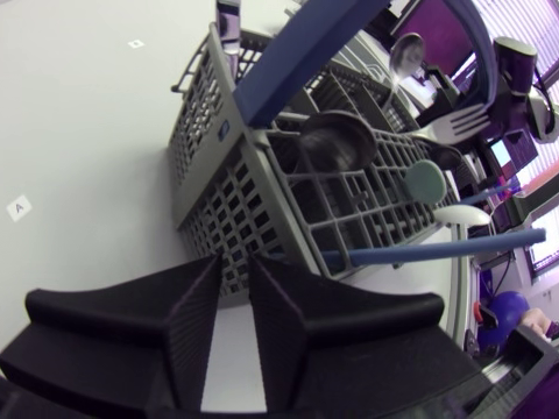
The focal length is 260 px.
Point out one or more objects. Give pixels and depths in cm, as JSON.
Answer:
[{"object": "fork", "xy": [455, 120], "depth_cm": 22.9}]

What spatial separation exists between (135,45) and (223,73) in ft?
0.733

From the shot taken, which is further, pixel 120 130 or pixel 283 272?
pixel 120 130

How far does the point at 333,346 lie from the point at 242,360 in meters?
0.158

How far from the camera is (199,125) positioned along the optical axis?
0.490ft

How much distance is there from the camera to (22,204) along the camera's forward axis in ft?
0.386

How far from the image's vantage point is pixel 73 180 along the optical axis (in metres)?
0.149

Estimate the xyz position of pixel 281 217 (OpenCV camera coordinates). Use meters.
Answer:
(0.001, 0.003, 0.100)

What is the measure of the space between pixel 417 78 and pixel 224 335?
170.8cm

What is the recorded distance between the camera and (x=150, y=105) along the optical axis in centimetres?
21.5

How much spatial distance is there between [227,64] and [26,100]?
0.198 meters

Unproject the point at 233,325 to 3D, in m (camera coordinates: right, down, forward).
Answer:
(-0.031, 0.085, 0.178)

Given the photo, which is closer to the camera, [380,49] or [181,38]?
[181,38]

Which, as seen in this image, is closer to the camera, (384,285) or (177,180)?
(177,180)

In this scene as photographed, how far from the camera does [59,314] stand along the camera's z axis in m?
0.032

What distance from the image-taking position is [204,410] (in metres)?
0.138

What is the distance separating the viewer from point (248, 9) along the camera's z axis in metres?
0.459

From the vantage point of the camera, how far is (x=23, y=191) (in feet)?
0.396
